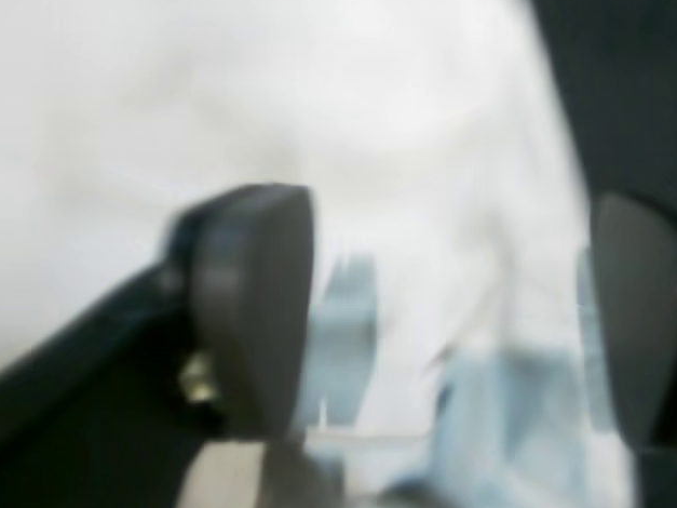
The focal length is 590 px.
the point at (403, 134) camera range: 17.2 cm.
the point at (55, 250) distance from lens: 19.1 cm.
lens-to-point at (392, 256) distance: 17.1 cm.
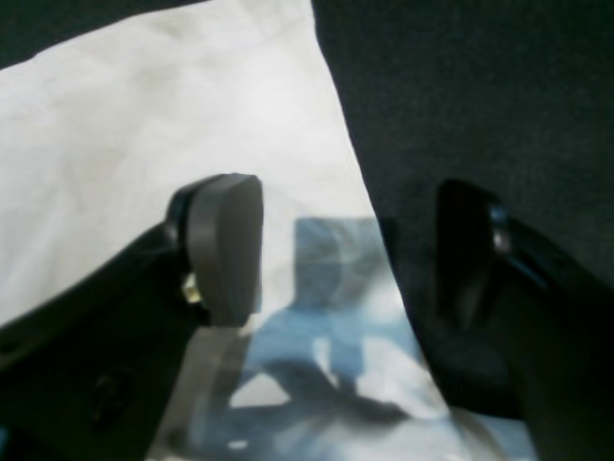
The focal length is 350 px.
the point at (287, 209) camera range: 12.0 cm.
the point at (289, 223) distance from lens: 12.0 cm.
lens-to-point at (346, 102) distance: 11.5 cm.
